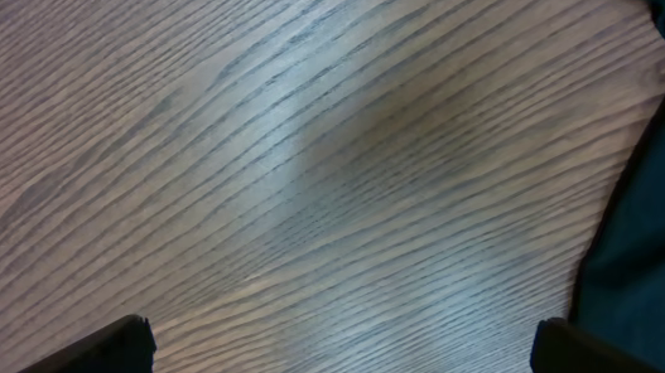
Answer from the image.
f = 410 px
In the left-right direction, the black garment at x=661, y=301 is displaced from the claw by 20.1 centimeters to the right.
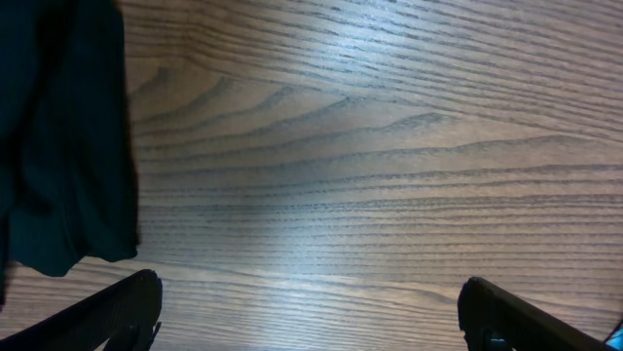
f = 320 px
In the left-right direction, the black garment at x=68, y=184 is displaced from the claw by 11.6 centimeters to the left.
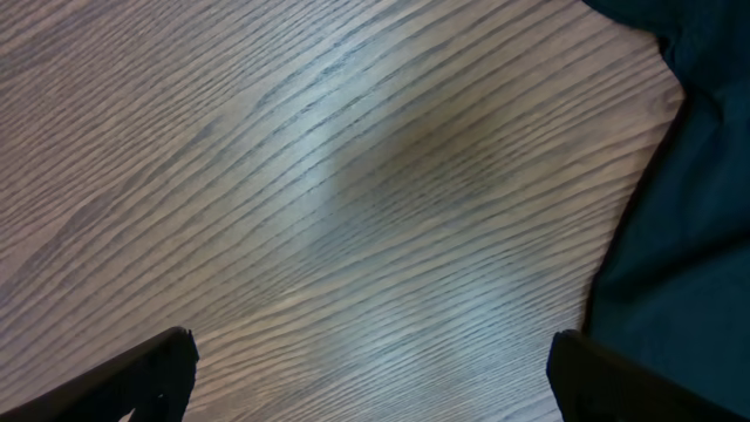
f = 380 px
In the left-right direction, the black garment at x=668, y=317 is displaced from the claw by 20.1 centimeters to the right.
